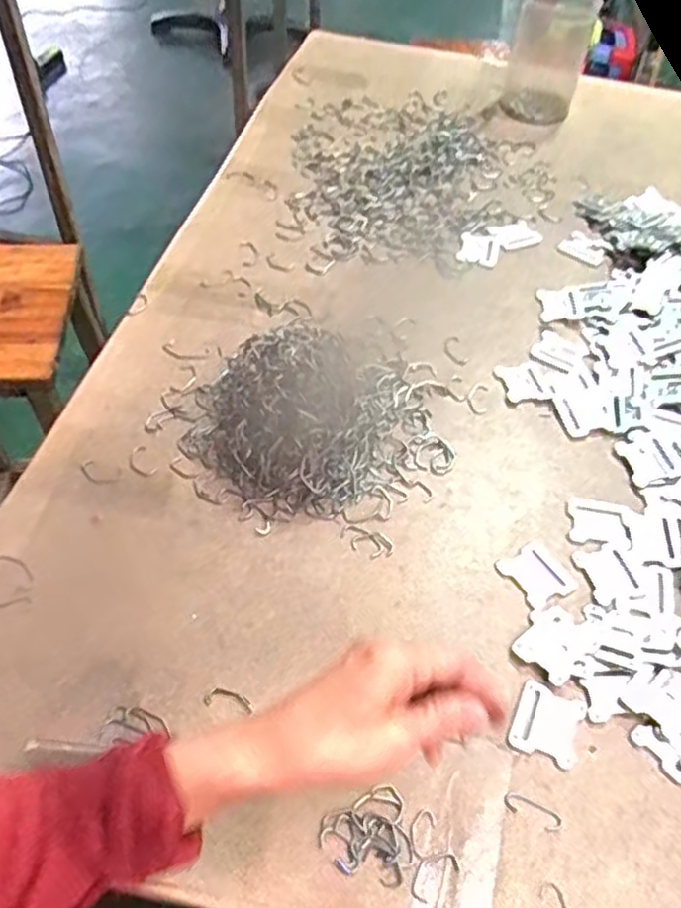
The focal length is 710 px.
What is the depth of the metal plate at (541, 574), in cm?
55.0
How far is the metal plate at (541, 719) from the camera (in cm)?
48.2
